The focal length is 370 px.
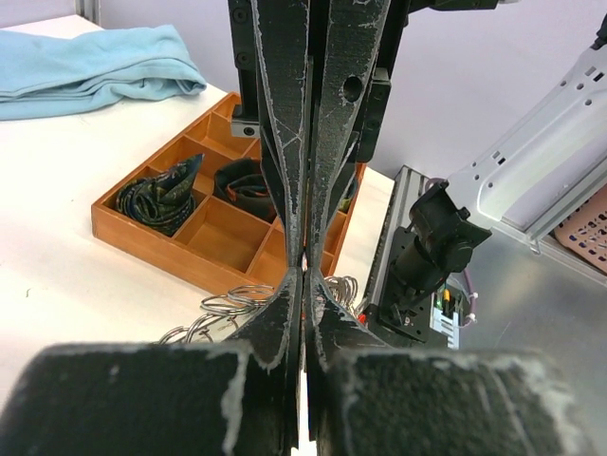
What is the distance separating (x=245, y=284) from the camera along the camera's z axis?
0.38 metres

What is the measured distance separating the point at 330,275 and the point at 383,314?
0.306 ft

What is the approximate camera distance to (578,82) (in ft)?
1.10

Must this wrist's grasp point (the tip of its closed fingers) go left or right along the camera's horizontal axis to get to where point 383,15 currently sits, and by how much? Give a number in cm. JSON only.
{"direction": "right", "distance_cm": 2.9}

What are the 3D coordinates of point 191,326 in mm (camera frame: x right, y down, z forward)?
(-119, 99, 371)

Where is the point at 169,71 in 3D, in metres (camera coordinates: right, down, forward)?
(-0.226, -0.251, 0.594)

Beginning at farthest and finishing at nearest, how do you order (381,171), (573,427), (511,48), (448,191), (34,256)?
(381,171), (511,48), (448,191), (34,256), (573,427)

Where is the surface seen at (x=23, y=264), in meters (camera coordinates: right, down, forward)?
(-0.277, 0.036, 0.354)

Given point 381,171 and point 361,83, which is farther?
point 381,171

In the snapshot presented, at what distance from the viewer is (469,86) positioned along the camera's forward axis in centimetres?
63.7

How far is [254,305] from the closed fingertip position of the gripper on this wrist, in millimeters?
262

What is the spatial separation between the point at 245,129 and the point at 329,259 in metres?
0.27

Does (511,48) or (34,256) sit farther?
(511,48)

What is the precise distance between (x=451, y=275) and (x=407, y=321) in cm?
15.6

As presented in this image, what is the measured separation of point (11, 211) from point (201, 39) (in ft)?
1.63

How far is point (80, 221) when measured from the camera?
1.336ft

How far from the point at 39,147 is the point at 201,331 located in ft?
1.05

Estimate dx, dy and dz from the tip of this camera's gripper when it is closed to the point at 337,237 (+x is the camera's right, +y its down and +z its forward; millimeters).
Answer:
(40, -5, 351)

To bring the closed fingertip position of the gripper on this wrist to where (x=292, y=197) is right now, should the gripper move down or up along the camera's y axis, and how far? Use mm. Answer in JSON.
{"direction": "up", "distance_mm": 31}

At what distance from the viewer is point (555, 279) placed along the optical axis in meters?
0.68

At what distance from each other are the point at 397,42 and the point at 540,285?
63.3 centimetres

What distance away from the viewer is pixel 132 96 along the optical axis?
0.57 m

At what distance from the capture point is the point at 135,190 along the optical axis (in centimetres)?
38.7

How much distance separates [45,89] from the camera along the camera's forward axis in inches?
19.67

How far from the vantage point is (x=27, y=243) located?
36.9cm

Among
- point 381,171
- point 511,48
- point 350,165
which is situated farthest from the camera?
point 381,171

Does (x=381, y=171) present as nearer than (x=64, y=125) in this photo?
No
